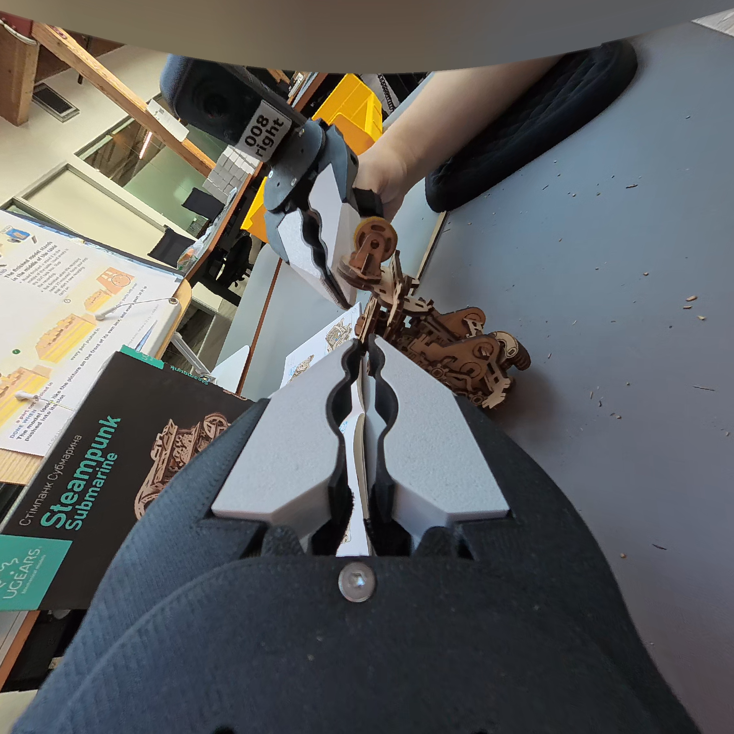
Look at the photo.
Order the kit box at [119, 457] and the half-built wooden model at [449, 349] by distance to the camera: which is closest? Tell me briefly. Should be the half-built wooden model.
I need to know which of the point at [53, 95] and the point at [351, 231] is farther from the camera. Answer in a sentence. The point at [53, 95], it's more distant.
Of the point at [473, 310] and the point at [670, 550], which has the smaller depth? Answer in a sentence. That would be the point at [670, 550].
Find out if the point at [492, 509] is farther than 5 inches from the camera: nope
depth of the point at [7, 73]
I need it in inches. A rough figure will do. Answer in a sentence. I'd say 132 inches.
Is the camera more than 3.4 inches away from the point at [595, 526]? yep
